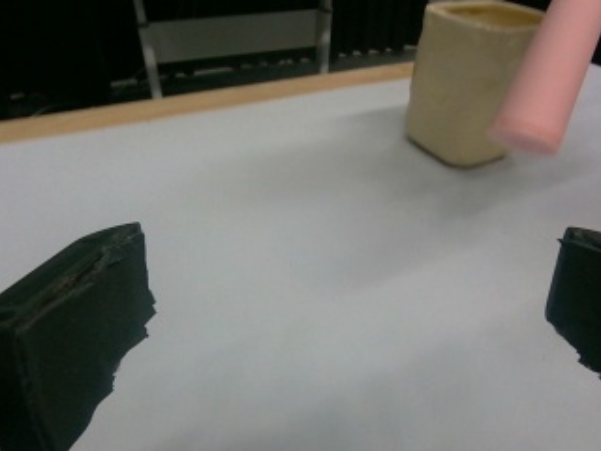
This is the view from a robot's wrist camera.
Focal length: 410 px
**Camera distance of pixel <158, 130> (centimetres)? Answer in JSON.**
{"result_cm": 37.6}

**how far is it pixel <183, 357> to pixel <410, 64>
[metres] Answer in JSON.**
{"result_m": 0.550}

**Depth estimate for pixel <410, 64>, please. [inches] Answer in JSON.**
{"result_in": 23.6}

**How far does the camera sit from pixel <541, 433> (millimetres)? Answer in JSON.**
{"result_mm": 173}

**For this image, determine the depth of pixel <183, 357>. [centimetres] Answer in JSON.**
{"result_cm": 19.7}

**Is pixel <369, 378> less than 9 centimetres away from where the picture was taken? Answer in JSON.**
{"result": false}

